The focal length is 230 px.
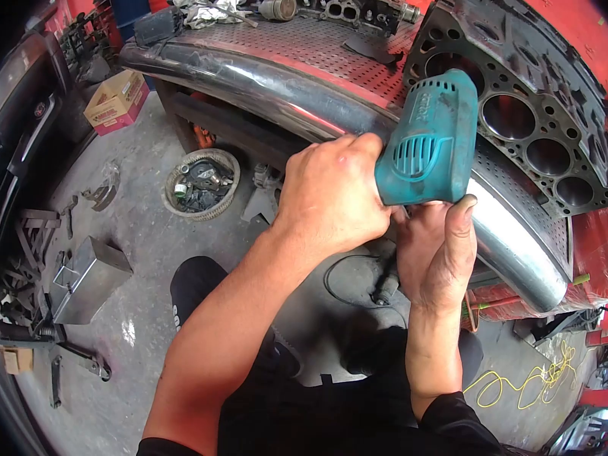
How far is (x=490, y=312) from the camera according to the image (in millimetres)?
690

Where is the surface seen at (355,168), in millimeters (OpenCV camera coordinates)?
(36, -43, 162)

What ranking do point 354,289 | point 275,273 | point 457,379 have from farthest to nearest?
1. point 354,289
2. point 457,379
3. point 275,273

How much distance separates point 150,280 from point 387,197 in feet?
2.95

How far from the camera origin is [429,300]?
18.2 centimetres

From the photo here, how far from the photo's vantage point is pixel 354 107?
0.26 meters

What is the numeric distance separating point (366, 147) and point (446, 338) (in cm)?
22.0

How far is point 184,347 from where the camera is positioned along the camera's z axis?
176mm

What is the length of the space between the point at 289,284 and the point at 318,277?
63.7 centimetres

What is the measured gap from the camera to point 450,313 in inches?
7.24

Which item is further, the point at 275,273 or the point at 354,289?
the point at 354,289

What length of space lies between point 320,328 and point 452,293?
0.64 meters

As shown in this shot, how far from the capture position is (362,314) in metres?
0.78

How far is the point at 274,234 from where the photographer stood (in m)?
0.19

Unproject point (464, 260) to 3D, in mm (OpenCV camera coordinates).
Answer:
(126, 25, 151)

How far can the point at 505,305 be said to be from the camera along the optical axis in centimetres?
57.8

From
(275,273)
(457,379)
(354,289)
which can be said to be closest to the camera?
(275,273)

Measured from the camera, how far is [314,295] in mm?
771

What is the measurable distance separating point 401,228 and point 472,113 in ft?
0.45

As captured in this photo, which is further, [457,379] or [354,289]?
[354,289]

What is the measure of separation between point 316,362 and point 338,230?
681 mm

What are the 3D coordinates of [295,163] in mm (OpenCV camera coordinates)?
(-8, -56, 199)
